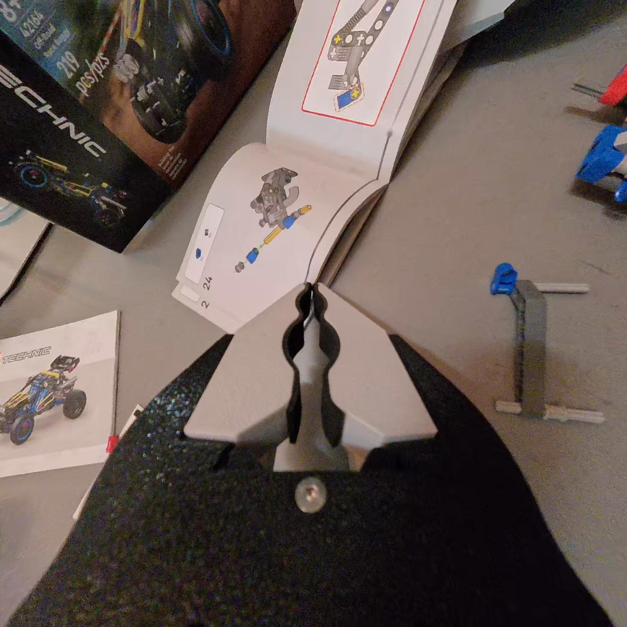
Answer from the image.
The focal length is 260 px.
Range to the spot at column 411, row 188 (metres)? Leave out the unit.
0.167
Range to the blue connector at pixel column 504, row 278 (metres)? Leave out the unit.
0.132
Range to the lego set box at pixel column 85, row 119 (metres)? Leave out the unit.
0.153
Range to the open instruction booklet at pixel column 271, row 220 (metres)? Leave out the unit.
0.165
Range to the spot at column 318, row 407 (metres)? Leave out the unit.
0.148
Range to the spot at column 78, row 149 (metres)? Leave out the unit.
0.158
